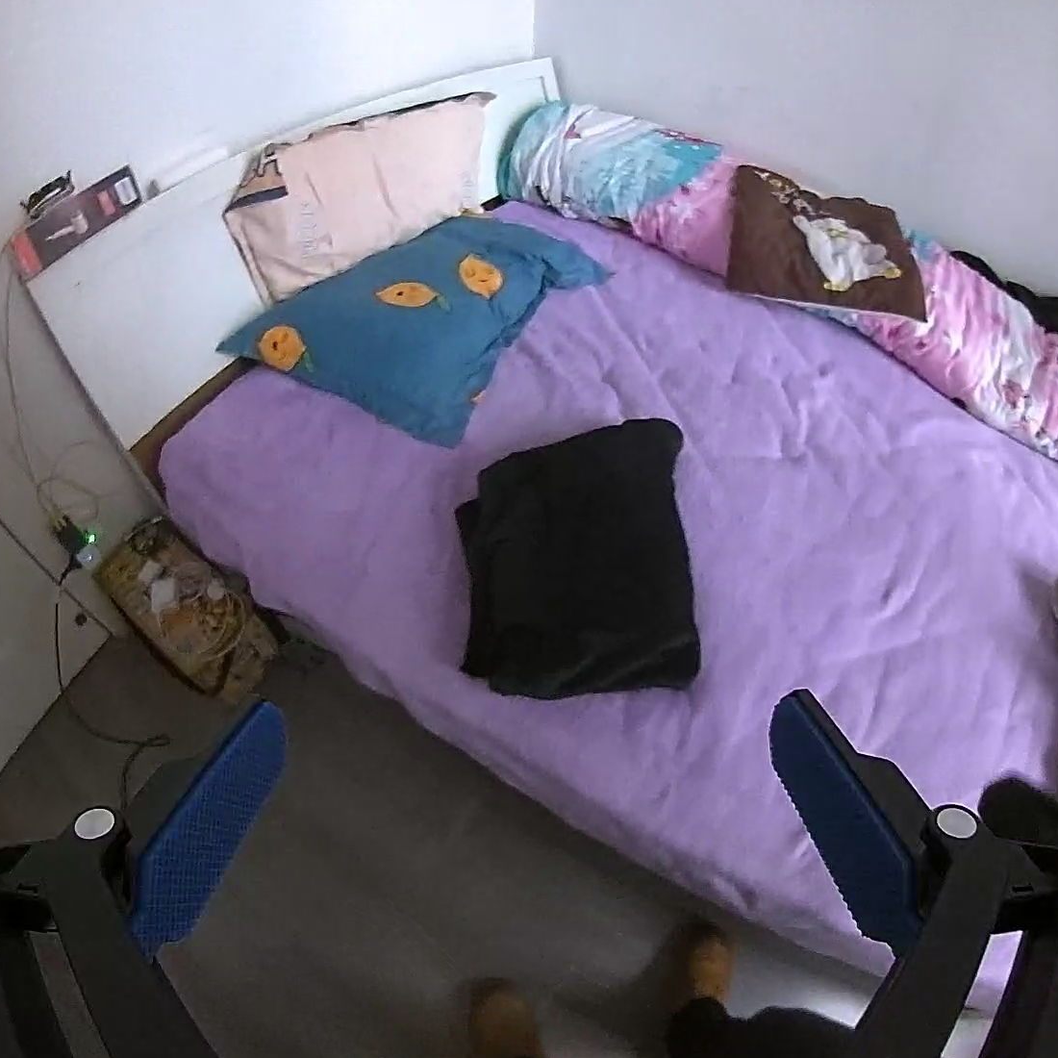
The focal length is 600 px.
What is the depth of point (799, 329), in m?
1.092
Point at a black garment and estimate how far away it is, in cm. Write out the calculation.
Position in the image: (581, 561)
Endpoints: (466, 569), (689, 551)
Apparent span = sqrt((689 - 466)^2 + (569 - 551)^2) = 224 px
Real span: about 27.7 cm
Depth = focal length * real span / apparent span = 600 * 27.7 / 224 = 74.2 cm
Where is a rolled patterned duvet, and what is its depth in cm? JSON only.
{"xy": [989, 343], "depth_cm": 92.9}
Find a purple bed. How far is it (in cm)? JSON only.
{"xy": [869, 493], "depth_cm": 85.7}
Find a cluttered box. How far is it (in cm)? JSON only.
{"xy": [187, 609], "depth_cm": 99.6}
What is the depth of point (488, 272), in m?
1.044
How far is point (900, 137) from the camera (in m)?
0.966
